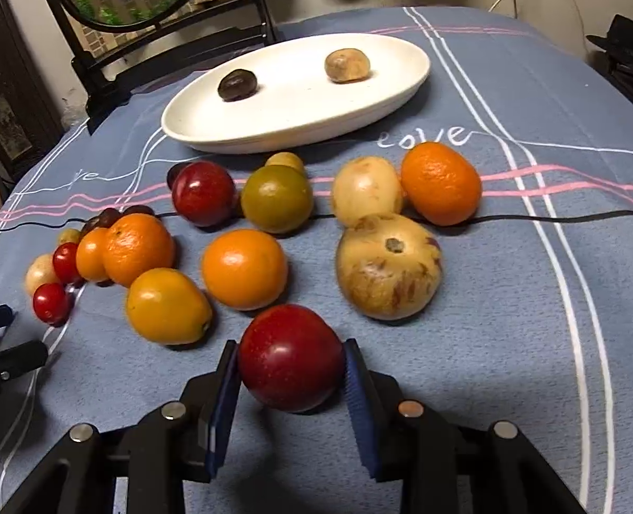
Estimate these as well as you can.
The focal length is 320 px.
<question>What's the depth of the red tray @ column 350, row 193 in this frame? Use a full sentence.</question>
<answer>This photo doesn't show any red tray.</answer>
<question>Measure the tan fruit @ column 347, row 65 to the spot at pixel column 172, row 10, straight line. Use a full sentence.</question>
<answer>The Euclidean distance from the tan fruit @ column 347, row 65 to the spot at pixel column 172, row 10 measures 0.330 m.</answer>
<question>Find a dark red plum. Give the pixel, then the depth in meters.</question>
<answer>column 290, row 357, 0.097 m</answer>
